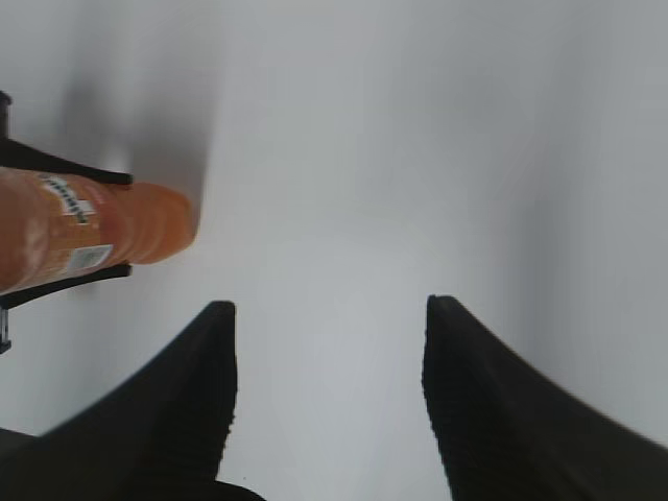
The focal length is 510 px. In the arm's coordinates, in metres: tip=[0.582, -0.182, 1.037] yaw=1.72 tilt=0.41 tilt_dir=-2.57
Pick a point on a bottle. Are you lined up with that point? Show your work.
Bottle: pixel (68, 227)
Going straight down, the gripper lands at: (387, 247)
Error right in the image ≈ -0.148 m
Error up in the image ≈ 0.020 m
Image right, in the arm's axes = (cos(yaw), sin(yaw)) = (cos(1.72), sin(1.72)) = (-0.149, 0.989)
Image up, in the arm's axes = (-sin(yaw), cos(yaw)) = (-0.989, -0.149)
Move = error right × image right + error up × image up = -0.148 × (-0.149, 0.989) + 0.020 × (-0.989, -0.149) = (0.002, -0.149) m
New position = tip + move = (0.582, -0.182) + (0.002, -0.149) = (0.584, -0.331) m
Distance to move = √(0.002² + (-0.149)²) = 0.149 m
Lined up (within 0.02 m)? 0.149 ≥ 0.02, so no
